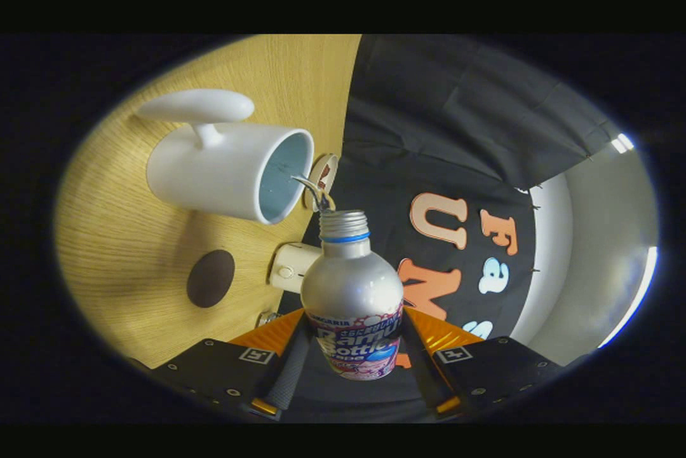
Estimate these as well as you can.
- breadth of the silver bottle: 5.8 centimeters
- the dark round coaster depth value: 21.2 centimeters
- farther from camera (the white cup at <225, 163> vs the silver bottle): the silver bottle
